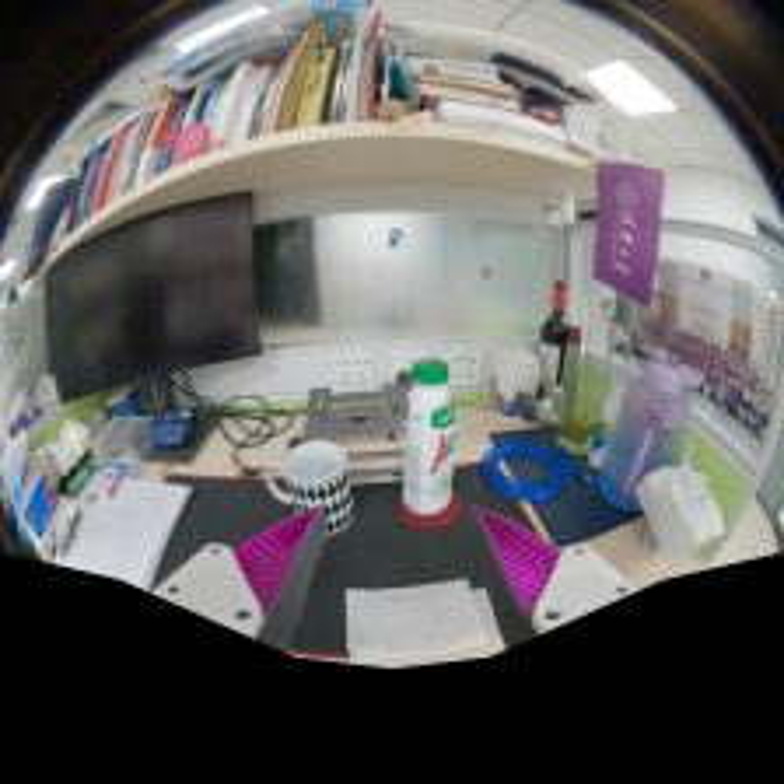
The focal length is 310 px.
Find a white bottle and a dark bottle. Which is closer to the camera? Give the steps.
White bottle: pixel (432, 428), depth ≈ 33.5 cm
Dark bottle: pixel (554, 334), depth ≈ 57.2 cm
Depths: 33.5 < 57.2
Answer: white bottle
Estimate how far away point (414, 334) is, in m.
0.655
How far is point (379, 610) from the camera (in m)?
0.254
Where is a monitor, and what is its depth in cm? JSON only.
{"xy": [173, 288], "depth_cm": 43.0}
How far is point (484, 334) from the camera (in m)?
0.667
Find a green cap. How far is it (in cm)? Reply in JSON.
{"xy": [425, 372], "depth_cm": 32.1}
